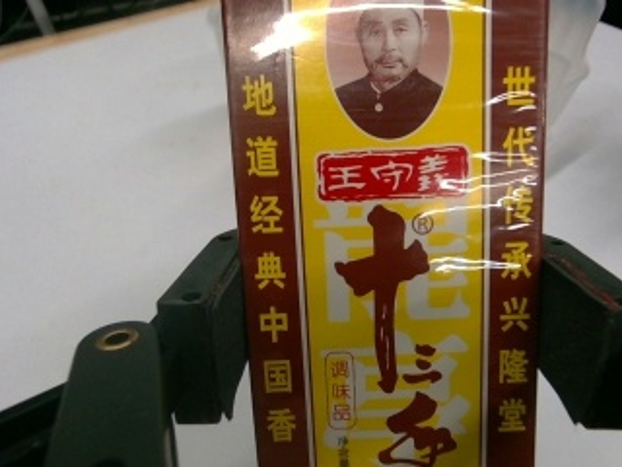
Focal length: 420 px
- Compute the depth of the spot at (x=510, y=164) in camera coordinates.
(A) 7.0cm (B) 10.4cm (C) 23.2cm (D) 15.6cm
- A
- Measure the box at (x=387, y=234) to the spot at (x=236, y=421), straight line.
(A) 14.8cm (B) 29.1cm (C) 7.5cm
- A
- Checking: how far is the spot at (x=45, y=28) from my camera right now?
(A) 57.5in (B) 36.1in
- A
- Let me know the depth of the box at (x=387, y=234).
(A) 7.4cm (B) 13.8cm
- A
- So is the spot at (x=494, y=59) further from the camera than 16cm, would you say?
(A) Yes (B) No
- B
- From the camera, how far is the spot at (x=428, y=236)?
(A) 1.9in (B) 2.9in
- B
